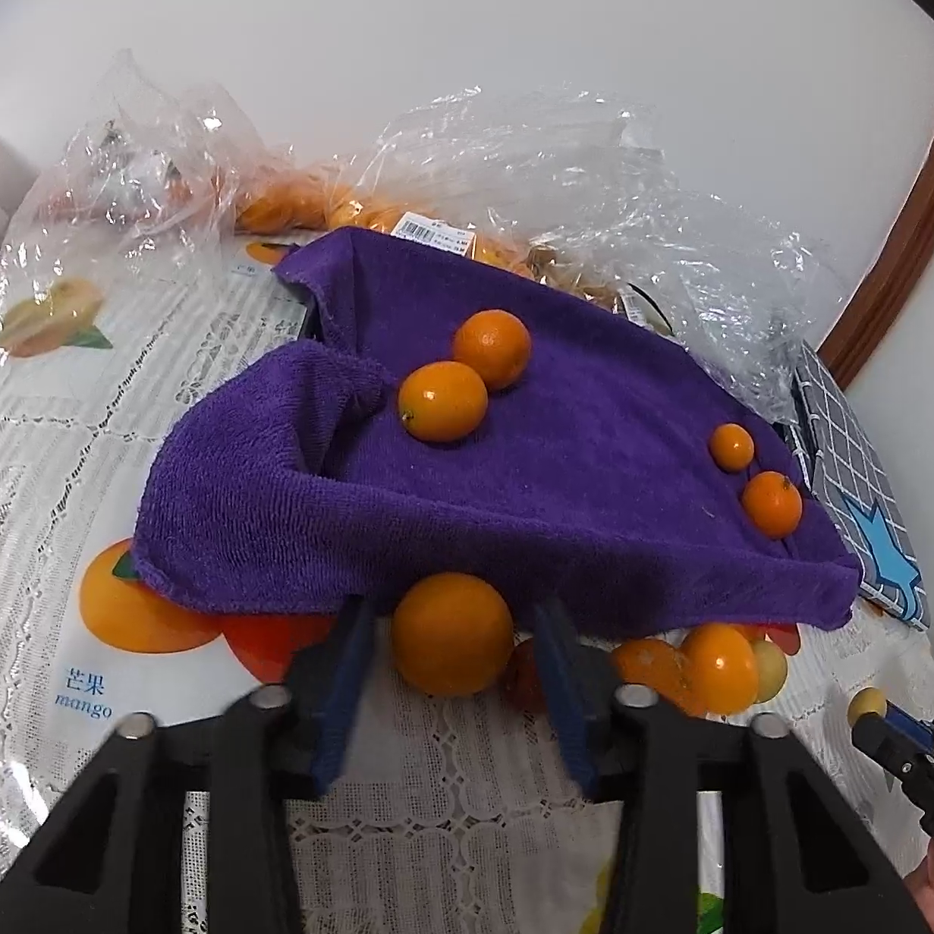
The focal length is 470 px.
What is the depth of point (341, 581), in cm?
12.6
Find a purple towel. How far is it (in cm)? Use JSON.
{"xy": [293, 494], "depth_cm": 10.9}
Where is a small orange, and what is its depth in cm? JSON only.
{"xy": [444, 398], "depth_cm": 17.3}
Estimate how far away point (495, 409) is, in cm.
22.2
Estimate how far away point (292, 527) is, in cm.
11.3
